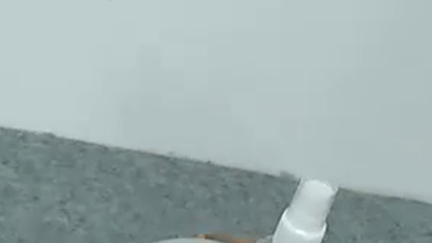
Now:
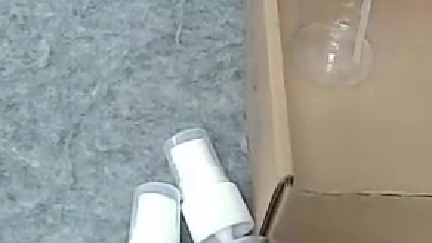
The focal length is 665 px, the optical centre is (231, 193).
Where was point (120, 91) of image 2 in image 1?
out of view
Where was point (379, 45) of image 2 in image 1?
out of view
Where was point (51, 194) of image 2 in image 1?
out of view
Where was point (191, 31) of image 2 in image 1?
out of view
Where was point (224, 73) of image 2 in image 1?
out of view
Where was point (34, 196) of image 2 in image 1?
out of view
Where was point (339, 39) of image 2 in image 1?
out of view
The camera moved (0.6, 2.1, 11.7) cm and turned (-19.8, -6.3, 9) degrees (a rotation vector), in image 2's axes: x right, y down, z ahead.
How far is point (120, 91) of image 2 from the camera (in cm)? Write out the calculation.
Match in image 1: out of view, so can't triangulate
Depth by eye ≈ 32.9 cm
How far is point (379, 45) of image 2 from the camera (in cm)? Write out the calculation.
Match in image 1: out of view, so can't triangulate
Depth by eye ≈ 36.9 cm
